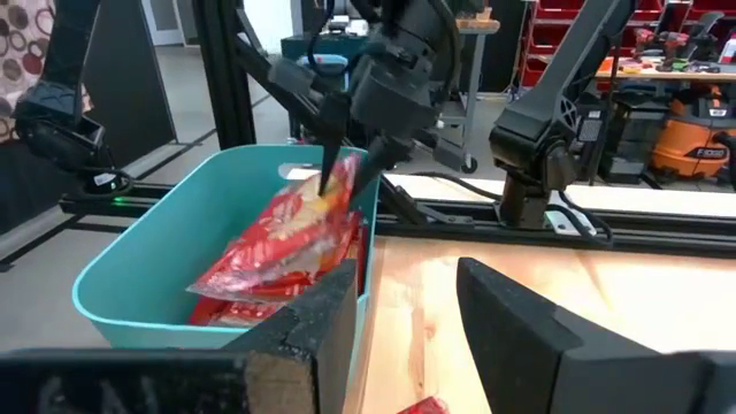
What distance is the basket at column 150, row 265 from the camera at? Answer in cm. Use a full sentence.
The basket at column 150, row 265 sits 28.9 cm from the camera.

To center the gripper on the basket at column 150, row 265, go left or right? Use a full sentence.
In the photo, the basket at column 150, row 265 is found to the left of the gripper.

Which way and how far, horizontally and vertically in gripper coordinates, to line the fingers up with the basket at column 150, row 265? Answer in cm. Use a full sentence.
To line the gripper up with the basket at column 150, row 265 in its own frame, it should move 18.3 cm to the left and 8.7 cm down.

